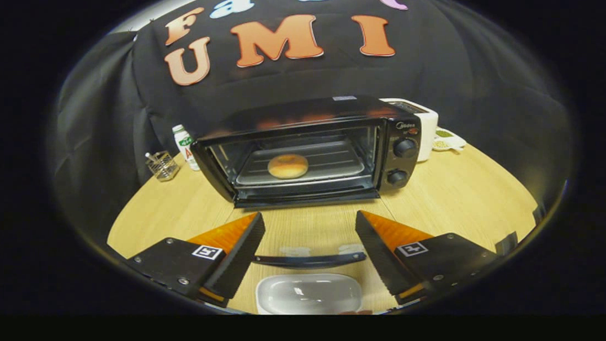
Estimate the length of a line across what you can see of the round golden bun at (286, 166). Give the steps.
True size ≈ 7.8 cm
Endpoints: (267, 166), (308, 166)
Size in the image = 308 - 267 = 41 px
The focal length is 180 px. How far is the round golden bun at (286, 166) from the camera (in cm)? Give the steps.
Distance from the camera = focal length · true size / size in the image = 180 · 7.8 / 41 = 34.2 cm
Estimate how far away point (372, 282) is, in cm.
16.7
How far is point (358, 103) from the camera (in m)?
0.346
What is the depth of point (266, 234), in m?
0.286
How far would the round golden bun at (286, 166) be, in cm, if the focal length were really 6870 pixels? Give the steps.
Distance from the camera = focal length · true size / size in the image = 6870 · 7.8 / 41 = 1307.0 cm
